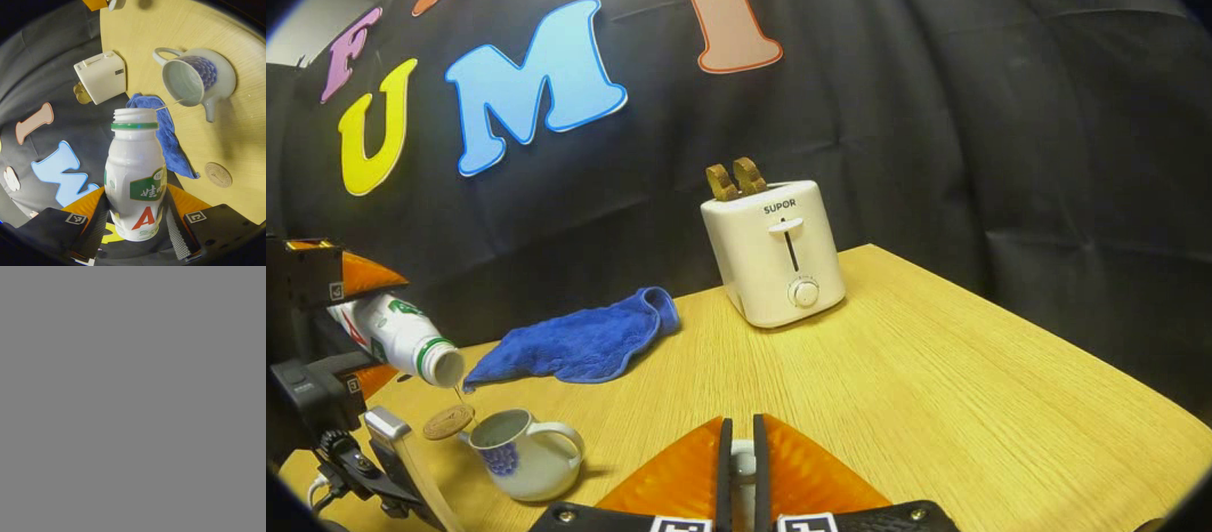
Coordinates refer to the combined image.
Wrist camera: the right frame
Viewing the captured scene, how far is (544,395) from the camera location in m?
0.364

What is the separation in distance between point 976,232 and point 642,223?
1.824ft

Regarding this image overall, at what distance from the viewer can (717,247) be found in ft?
1.634

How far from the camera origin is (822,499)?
0.082m

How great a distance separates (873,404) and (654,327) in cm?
31.3

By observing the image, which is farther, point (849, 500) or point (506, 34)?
point (506, 34)

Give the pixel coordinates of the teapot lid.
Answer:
(742, 463)

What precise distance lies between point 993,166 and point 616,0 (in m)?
0.742

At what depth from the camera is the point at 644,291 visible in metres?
0.494

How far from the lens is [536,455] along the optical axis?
18.2 centimetres

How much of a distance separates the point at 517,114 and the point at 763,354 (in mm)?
627

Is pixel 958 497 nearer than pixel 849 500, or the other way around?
pixel 849 500

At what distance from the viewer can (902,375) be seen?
0.246 m

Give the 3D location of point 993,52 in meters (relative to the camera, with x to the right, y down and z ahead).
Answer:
(0.373, -0.352, 0.342)

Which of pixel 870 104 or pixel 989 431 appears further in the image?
pixel 870 104

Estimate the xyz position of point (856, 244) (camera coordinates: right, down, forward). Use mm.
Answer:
(227, -46, 679)

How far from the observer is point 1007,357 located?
0.213 m

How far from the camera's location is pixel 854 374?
0.270 metres
